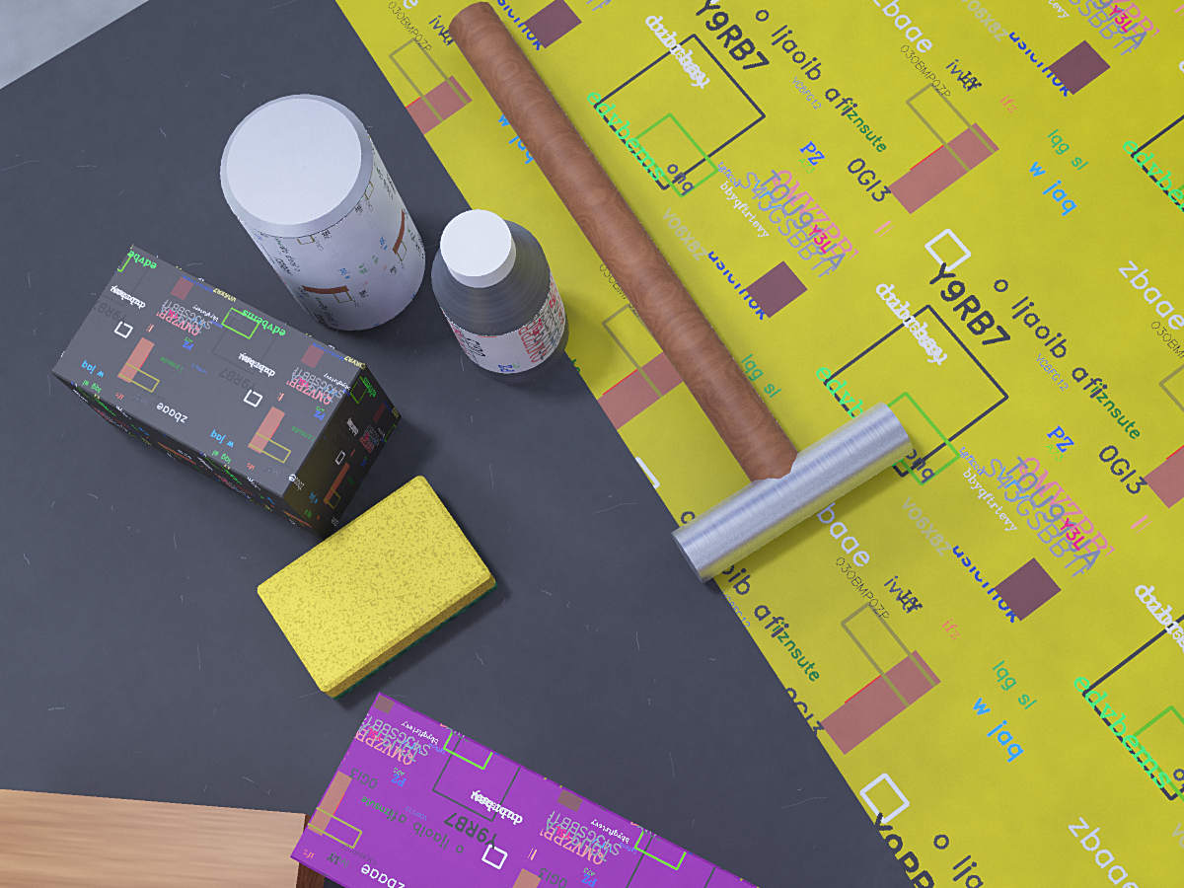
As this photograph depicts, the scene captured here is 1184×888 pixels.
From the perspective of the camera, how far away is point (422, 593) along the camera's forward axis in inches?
34.74

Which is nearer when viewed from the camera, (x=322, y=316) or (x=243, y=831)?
(x=243, y=831)

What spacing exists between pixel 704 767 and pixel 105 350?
0.32m

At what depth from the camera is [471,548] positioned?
887 millimetres

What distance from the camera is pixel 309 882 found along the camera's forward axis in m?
0.85

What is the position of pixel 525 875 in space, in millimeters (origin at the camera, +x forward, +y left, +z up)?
(652, 22, -141)

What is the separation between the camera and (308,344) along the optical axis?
34.08 inches

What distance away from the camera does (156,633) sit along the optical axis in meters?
0.92

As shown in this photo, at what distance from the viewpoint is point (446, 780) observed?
664 mm

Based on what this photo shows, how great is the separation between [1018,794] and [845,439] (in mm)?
169

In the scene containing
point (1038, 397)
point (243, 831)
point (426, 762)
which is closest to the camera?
point (426, 762)

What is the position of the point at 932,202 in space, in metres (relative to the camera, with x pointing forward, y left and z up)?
(0.935, -0.159, 0.113)

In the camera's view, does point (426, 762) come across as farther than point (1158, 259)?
No

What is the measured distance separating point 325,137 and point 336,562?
18.8 centimetres

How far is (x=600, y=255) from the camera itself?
3.047 ft

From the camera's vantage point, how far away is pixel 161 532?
3.054 feet

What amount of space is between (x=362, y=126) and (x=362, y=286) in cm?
8.2
